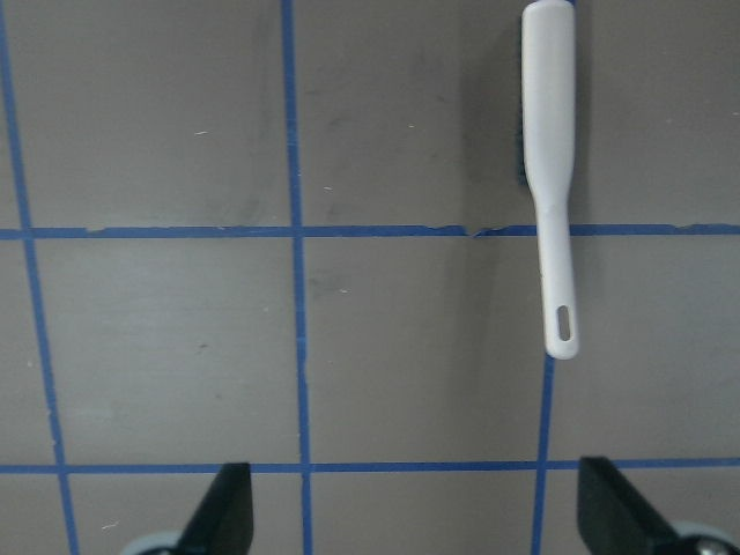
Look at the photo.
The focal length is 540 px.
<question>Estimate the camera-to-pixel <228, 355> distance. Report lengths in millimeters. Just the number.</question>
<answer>510</answer>
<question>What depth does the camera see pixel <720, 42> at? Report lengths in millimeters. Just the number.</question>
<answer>452</answer>
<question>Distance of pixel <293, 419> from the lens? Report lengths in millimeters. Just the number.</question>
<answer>526</answer>
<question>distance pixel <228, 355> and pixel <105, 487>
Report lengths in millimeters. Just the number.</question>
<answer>193</answer>
